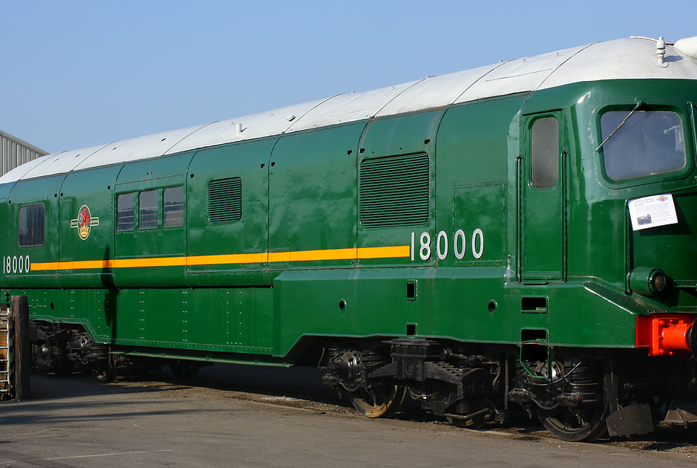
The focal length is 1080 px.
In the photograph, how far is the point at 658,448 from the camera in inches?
428

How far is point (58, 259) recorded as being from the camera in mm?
19782

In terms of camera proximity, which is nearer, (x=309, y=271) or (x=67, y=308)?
(x=309, y=271)

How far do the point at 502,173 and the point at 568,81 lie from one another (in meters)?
1.18

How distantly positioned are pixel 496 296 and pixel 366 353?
2.49 meters

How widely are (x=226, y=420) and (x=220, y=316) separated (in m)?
2.46

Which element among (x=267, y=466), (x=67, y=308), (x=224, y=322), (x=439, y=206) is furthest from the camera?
(x=67, y=308)

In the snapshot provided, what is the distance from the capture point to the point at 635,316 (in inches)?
390

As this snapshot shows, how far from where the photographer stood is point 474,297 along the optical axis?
11.4 metres

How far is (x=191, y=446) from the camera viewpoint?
11085 millimetres

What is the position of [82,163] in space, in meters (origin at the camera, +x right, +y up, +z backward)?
(-4.84, 1.28, -19.84)

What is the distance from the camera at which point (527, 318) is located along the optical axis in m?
10.9

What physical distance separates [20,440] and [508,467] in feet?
17.6

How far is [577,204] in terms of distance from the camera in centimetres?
1057

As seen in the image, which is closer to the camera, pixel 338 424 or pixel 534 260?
pixel 534 260

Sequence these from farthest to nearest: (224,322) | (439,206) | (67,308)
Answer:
(67,308) → (224,322) → (439,206)

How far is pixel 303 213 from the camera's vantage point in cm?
1407

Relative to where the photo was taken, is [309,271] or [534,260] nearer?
[534,260]

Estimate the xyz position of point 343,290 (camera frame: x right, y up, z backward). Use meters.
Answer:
(-0.06, -0.68, -13.15)

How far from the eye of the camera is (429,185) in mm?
12277

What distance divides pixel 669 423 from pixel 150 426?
19.6 feet

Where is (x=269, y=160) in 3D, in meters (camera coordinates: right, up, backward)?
(-1.07, 1.01, -14.80)

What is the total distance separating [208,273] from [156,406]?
2.03 m
